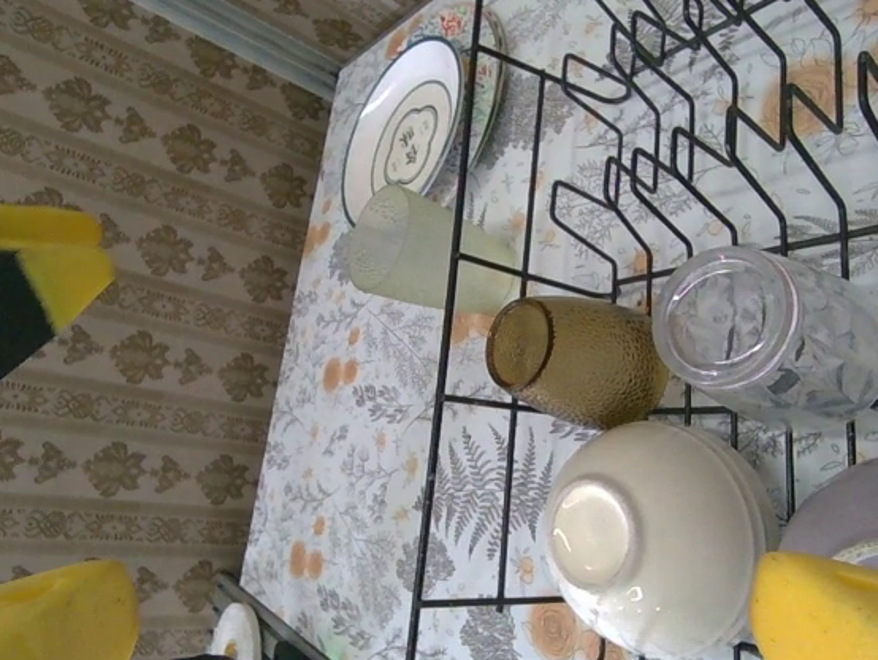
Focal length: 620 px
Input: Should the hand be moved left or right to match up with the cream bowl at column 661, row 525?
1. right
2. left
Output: 1
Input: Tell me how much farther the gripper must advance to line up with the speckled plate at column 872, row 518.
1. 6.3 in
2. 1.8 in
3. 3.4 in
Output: 3
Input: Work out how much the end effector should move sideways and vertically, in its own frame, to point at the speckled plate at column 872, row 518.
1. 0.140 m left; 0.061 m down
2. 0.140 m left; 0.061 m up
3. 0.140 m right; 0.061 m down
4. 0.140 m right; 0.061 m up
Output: 3
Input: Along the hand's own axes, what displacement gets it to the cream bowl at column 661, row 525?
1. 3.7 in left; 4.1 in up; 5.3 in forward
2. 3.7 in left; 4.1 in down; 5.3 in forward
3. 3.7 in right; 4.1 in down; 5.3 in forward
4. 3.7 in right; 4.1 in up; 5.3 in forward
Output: 3
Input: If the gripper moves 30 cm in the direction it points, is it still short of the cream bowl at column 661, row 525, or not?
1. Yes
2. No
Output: 2
